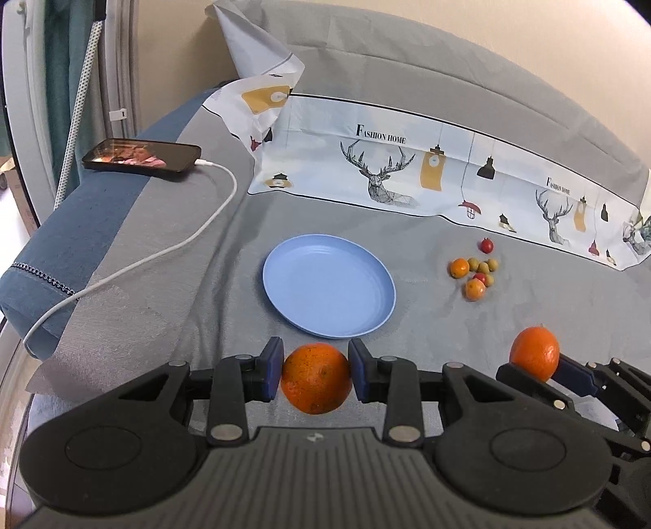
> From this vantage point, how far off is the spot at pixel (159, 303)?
approximately 9.3 in
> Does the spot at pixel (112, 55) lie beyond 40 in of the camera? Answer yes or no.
no
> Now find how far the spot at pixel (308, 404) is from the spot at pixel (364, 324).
approximately 11.5 in
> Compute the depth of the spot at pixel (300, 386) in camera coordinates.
approximately 5.0 in
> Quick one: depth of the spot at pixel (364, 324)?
approximately 16.2 in
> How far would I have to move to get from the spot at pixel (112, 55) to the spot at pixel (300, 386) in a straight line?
approximately 32.4 in
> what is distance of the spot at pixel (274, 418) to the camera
approximately 12.0 in
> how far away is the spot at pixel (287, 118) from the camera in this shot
approximately 25.6 in
